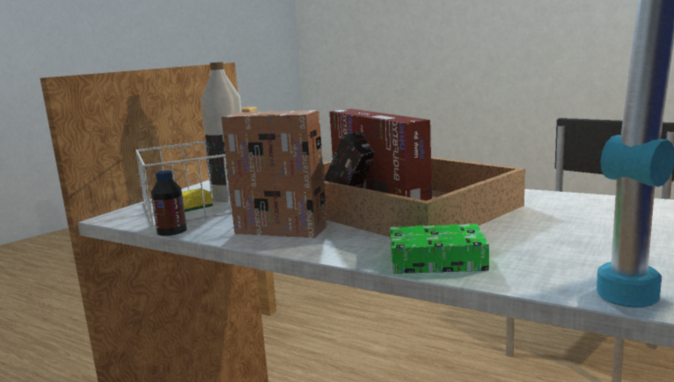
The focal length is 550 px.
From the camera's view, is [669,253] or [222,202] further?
[222,202]

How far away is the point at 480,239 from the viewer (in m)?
0.809

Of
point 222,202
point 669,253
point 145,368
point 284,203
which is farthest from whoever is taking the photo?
point 145,368

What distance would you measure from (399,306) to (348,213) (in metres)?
1.625

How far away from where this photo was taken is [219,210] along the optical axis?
1.200 m

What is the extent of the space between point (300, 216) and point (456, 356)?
4.543 ft

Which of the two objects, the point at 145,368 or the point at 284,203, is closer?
the point at 284,203

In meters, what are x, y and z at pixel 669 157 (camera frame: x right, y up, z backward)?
(0.379, 0.039, -0.636)

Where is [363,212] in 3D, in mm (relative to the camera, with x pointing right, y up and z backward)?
(48, -39, -1002)

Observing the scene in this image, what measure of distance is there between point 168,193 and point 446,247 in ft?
1.751

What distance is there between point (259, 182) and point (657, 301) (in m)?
0.634

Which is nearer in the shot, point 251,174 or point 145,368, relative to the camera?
point 251,174

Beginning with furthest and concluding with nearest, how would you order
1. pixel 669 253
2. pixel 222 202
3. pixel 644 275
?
1. pixel 222 202
2. pixel 669 253
3. pixel 644 275

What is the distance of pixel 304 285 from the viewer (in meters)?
2.854

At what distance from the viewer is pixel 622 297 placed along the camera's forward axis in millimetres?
666

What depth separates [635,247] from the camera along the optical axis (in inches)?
25.98

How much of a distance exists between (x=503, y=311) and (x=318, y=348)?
5.301 ft

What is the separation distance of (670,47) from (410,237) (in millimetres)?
410

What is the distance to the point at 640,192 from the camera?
25.32 inches

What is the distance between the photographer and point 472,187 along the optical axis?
3.164 feet

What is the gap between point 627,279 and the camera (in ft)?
2.175

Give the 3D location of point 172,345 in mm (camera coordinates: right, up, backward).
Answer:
(-427, -402, -1440)

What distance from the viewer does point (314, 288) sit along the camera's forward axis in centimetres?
281.5
